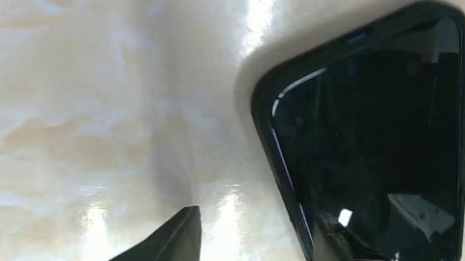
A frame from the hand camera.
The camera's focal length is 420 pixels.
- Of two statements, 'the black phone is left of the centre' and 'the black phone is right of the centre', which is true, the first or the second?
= the second
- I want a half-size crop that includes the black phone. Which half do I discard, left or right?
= left
